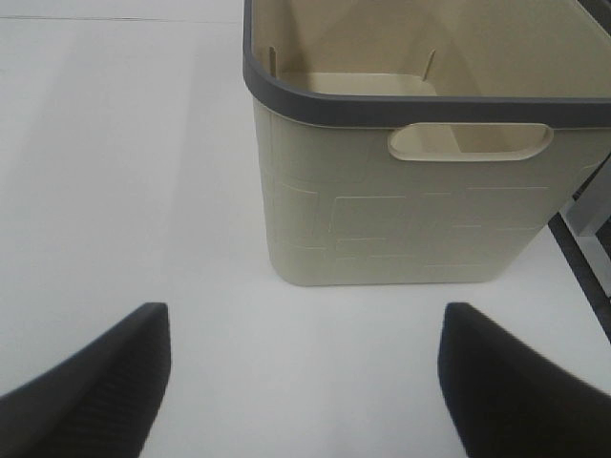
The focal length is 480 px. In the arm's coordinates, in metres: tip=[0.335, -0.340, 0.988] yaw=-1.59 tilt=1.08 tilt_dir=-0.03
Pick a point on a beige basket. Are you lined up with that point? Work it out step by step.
Beige basket: pixel (420, 211)
Going straight down, the gripper lands: below the image
Error right in the image ≈ 0.081 m
Error up in the image ≈ 0.147 m
Image right, in the arm's axes = (cos(yaw), sin(yaw)) = (cos(-1.59), sin(-1.59)) = (-0.019, -1.000)
Image up, in the arm's axes = (-sin(yaw), cos(yaw)) = (1.000, -0.019)
Move = error right × image right + error up × image up = 0.081 × (-0.019, -1.000) + 0.147 × (1.000, -0.019) = (0.145, -0.084) m
New position = tip + move = (0.335, -0.340) + (0.145, -0.084) = (0.480, -0.424) m
Distance to move = √(0.145² + (-0.084)²) = 0.168 m
Lined up (within 0.02 m)? 0.168 ≥ 0.02, so no
